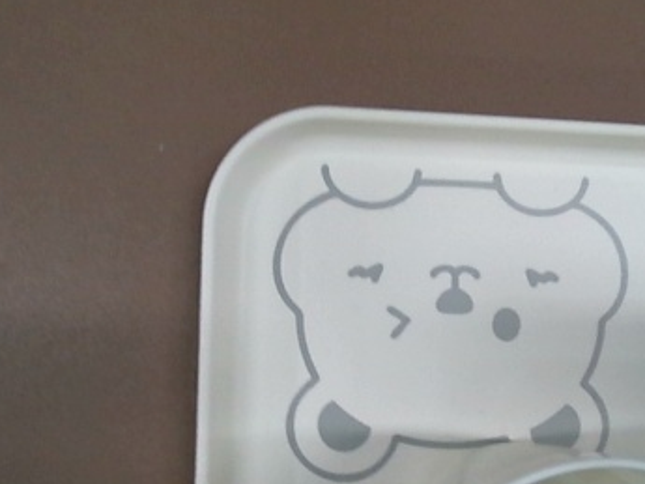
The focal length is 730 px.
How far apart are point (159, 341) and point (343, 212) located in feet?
0.209

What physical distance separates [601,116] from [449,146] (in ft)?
0.158

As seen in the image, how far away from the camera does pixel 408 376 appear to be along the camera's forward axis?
20.4cm

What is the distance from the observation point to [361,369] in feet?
0.673

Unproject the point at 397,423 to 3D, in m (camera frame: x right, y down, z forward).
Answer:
(0.021, 0.052, 0.203)

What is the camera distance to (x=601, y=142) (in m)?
0.209

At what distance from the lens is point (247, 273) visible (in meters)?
0.209

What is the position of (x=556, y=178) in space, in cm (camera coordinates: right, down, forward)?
(6.9, -1.9, 21.0)

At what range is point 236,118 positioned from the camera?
0.219m

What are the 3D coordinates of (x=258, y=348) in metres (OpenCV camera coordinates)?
(-0.018, 0.030, 0.207)

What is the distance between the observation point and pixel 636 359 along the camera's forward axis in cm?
20.2

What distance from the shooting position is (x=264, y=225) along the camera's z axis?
21.0 cm

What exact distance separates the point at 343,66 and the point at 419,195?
0.045 meters

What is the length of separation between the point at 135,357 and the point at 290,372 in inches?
1.74

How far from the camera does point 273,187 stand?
211 mm

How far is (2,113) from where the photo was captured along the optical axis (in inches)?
8.75

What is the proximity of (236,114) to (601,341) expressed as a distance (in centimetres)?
12.5

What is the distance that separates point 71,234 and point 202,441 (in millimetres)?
70
